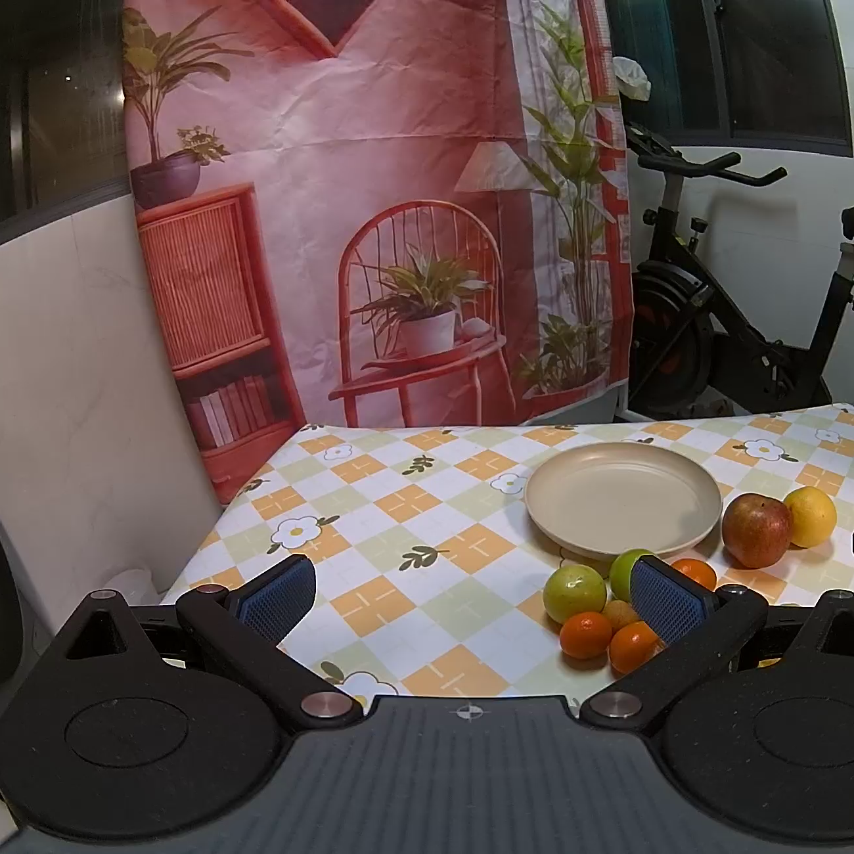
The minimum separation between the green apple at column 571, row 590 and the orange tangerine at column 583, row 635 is 1.2 centimeters.
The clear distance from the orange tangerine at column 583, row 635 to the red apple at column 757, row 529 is 14.1 centimeters.
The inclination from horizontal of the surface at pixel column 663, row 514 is 1°.
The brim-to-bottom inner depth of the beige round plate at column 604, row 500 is 2.1 centimeters.
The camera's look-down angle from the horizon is 25°.
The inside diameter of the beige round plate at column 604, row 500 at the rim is 18.5 centimeters.
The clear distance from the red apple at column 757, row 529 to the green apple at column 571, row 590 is 12.7 centimeters.
